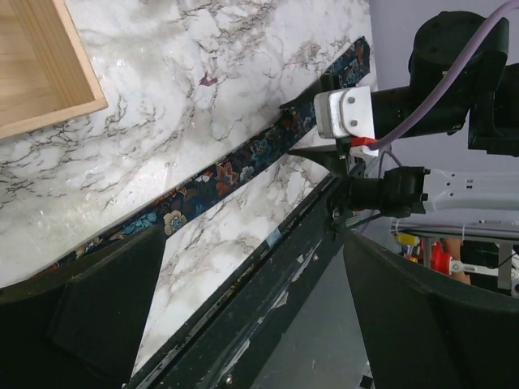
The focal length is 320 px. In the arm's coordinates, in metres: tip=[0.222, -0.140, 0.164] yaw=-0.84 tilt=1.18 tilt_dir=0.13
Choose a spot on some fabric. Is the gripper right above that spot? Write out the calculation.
Fabric: at (186, 202)
Spot straight below the gripper: (92, 223)
Gap right in the image ≈ 0.091 m
Gap up in the image ≈ 0.015 m
Image right, in the arm's axes = (cos(yaw), sin(yaw)) = (cos(-0.84), sin(-0.84)) = (0.667, -0.745)
Image up, in the arm's axes = (-sin(yaw), cos(yaw)) = (0.745, 0.667)
Move = gap right × image right + gap up × image up = 0.091 × (0.667, -0.745) + 0.015 × (0.745, 0.667) = (0.072, -0.058) m
New position = tip + move = (0.222, -0.140) + (0.072, -0.058) = (0.294, -0.198) m
Length of the move = √(0.072² + (-0.058)²) = 0.092 m
Lined up (within 0.02 m)? 0.092 ≥ 0.02, so no
